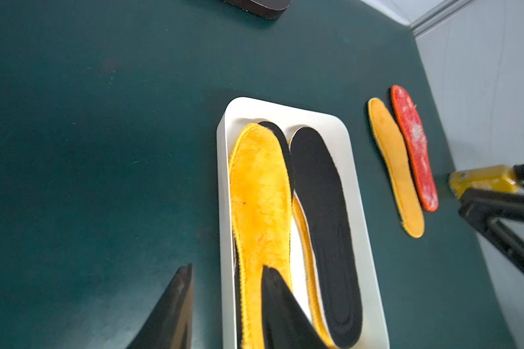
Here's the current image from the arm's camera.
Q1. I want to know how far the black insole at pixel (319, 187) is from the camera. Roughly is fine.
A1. 0.27 m.

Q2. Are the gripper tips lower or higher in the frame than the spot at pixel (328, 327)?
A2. Higher.

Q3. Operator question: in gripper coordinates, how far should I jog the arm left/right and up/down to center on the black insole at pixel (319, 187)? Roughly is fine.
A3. 0.11 m right; 0.07 m down.

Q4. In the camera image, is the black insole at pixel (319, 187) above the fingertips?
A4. Yes.

